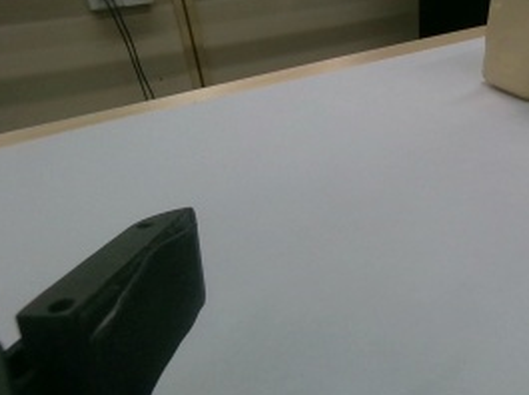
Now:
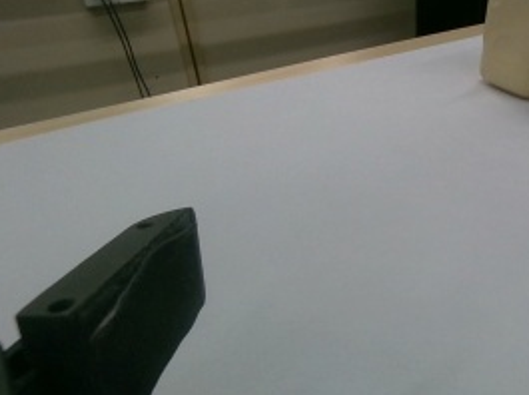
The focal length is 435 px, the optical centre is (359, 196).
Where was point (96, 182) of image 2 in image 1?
[101, 184]
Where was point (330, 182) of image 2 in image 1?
[332, 184]
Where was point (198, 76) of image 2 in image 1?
[202, 78]
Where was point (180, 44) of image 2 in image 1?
[184, 47]
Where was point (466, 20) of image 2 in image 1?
[468, 22]
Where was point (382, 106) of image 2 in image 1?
[384, 108]
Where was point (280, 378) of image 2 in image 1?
[282, 378]
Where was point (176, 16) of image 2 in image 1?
[180, 19]
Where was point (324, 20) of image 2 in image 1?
[327, 23]
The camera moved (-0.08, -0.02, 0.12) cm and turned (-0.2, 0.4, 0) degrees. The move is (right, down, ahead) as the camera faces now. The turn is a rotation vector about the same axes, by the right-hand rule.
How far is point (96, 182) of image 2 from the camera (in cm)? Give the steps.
Match in image 1: (101, 184)
Lens distortion: small
Without the rotation = (101, 184) rotated by (0.2, -0.4, 0) degrees = (97, 182)
Disparity in x = 97 - 96 = 1 px, too small to triangulate
Depth ~ 31.4 cm
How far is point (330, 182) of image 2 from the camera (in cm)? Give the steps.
Match in image 1: (332, 184)
Lens distortion: small
Without the rotation = (332, 184) rotated by (0.2, -0.4, 0) degrees = (329, 182)
Disparity in x = 329 - 330 = -1 px, too small to triangulate
Depth ~ 30.8 cm
